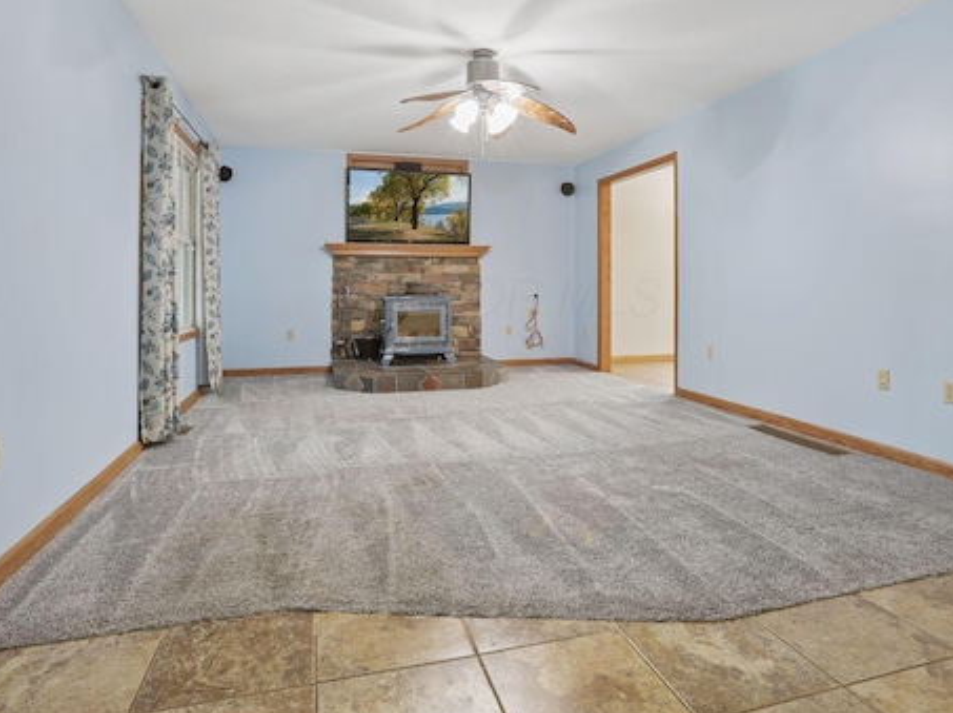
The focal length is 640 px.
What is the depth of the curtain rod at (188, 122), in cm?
459.8
